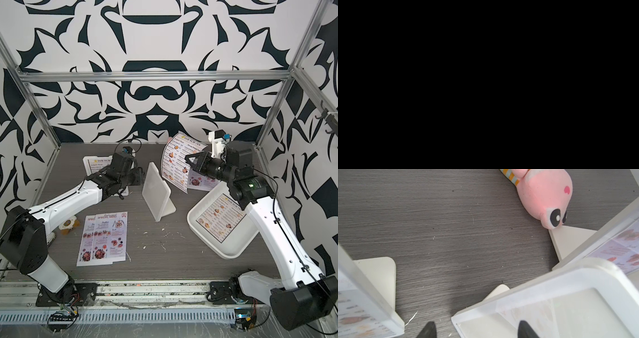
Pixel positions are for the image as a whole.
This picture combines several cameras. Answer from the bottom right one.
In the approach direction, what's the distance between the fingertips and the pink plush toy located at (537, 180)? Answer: 23.0 cm
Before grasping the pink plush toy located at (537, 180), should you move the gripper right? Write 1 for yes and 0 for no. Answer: 1
